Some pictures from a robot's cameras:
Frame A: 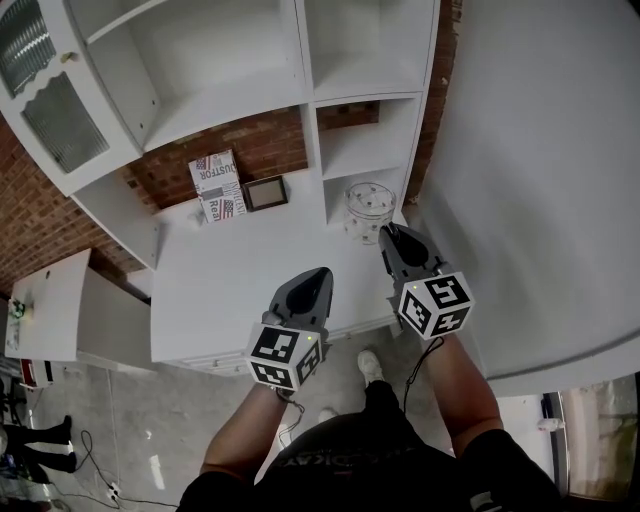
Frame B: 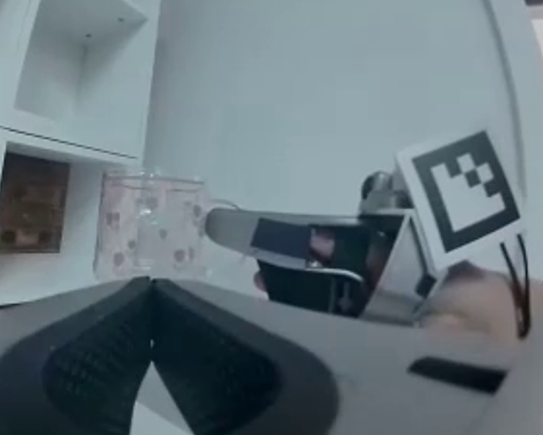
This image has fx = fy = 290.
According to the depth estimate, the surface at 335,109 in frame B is 0.774 m from the camera.
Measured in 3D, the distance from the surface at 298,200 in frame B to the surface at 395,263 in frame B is 0.650 m.
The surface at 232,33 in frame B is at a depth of 0.843 m.
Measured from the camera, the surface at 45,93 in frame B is 0.497 m away.
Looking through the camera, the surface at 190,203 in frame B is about 0.212 m away.
